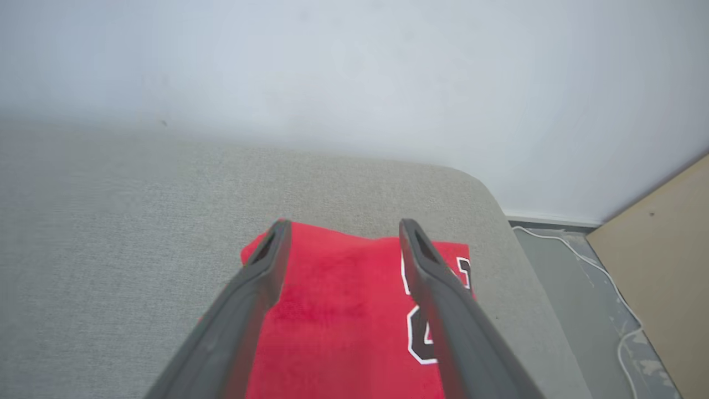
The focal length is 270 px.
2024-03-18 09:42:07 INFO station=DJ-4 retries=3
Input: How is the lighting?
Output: Bright and fairly even
Input: How far away from the viewer does point x=297, y=137 sit? Answer in centimeters.
Output: The camera is 55.7 centimetres from point x=297, y=137.
Input: What depth would a depth sensor at the camera report for point x=645, y=228? Answer in centimeters.
Output: Estimated at 75.2 centimetres.
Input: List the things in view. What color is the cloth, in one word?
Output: Red
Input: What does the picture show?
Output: Two dark gripper fingers reach over a folded red cloth with white and black markings on a grey surface, next to a pale wall and a white cable on the floor.
Input: Which one is closer to the lens, point x=187, y=227 or the floor at pixel x=559, y=288, in this image?
Output: Point x=187, y=227 is nearer.
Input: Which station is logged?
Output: The logged station is DJ-4.
